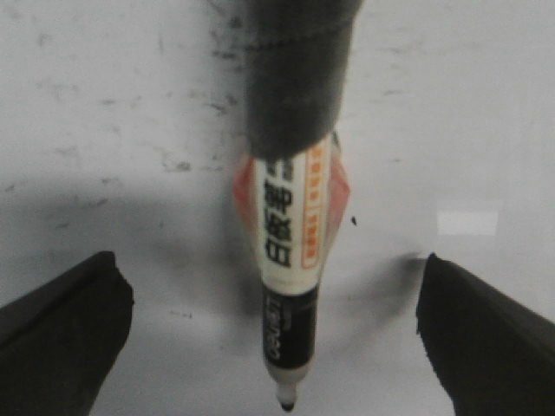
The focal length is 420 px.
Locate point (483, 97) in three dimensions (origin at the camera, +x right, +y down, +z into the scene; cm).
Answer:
(4.8, -2.1, 10.1)

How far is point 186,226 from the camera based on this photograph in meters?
0.12

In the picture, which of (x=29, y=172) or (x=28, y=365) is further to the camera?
(x=29, y=172)

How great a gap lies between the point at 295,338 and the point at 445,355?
0.04 meters

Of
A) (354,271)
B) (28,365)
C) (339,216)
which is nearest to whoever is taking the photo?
(28,365)

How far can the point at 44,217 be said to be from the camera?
123 mm

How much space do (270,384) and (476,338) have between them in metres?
0.10

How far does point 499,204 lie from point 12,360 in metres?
0.12

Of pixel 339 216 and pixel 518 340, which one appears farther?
pixel 339 216

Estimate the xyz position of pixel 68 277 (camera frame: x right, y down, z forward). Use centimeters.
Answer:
(-4.4, 1.9, 9.0)

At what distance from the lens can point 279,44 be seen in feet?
0.20

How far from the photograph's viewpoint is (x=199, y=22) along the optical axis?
93mm

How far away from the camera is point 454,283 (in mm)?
99

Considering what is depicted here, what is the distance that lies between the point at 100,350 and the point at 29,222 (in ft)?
0.16

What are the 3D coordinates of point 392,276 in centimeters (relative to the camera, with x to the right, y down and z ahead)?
(3.6, 2.8, 13.4)

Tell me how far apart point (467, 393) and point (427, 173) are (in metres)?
0.05

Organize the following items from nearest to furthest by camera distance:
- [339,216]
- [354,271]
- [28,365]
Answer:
[28,365] < [339,216] < [354,271]

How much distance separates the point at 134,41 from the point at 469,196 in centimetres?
9.3

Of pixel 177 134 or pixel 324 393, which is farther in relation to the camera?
pixel 324 393

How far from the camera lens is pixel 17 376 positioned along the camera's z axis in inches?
2.70

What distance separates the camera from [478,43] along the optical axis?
0.09m

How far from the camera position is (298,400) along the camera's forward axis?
0.17 m

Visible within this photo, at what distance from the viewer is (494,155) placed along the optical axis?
109 mm
